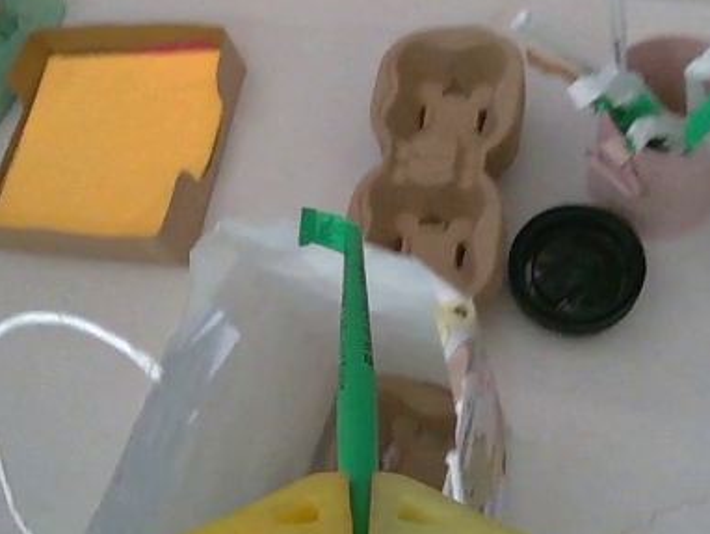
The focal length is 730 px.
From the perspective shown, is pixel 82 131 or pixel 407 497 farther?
pixel 82 131

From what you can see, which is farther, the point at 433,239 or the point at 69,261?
the point at 69,261

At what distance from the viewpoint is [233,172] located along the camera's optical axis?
2.099 ft

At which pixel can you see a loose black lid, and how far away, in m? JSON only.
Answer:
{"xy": [577, 272], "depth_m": 0.514}

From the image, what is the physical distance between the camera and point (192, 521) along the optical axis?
337 mm

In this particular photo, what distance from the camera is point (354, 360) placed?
0.342 ft

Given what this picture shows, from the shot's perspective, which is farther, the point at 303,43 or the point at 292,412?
the point at 303,43

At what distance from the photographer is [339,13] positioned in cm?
68.6

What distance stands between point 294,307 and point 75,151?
1.261 feet

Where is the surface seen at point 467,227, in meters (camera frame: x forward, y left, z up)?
(0.521, -0.080, 0.028)

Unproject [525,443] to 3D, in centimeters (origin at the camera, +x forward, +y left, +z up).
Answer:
(49.8, -11.5, -12.0)

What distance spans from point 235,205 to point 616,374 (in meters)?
0.333

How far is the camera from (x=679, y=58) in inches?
18.88

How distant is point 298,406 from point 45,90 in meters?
0.456

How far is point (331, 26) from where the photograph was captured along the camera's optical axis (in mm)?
682

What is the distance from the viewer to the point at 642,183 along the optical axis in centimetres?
46.9

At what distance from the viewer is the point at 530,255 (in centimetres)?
52.0

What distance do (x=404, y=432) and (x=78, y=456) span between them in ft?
0.843

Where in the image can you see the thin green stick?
(350, 365)
